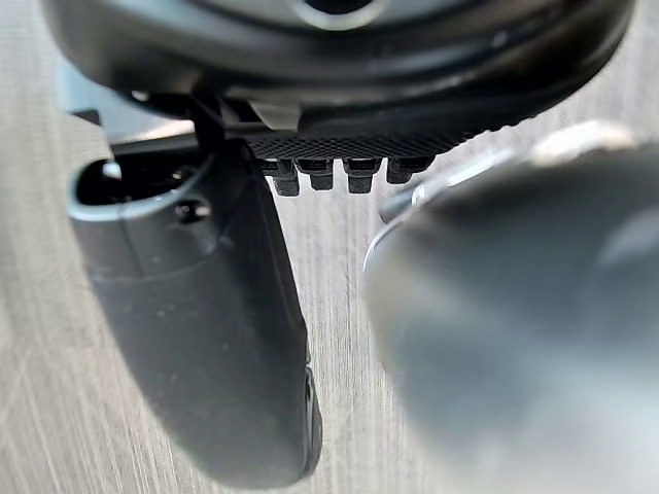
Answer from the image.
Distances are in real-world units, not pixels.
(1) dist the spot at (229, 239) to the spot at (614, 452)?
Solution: The distance is about 15.9 centimetres.
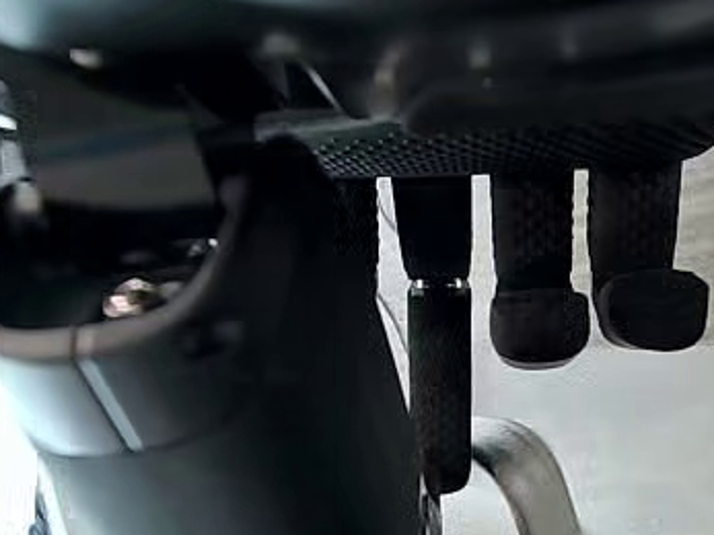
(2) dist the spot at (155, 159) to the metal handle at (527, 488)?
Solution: The distance is about 12.7 centimetres.
